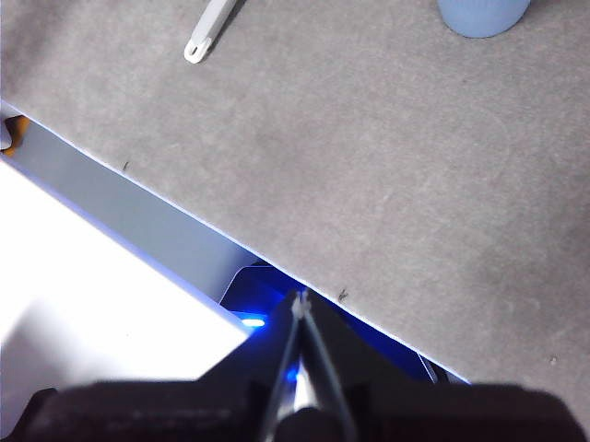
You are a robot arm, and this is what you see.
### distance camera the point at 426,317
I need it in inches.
10.4 in

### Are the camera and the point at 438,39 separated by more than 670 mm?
Nope

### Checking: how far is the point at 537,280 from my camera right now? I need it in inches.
9.7 in

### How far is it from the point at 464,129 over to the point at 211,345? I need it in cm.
23.3 cm

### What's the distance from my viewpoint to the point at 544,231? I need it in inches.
9.8 in

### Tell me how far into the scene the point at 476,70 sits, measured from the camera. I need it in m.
0.278 m

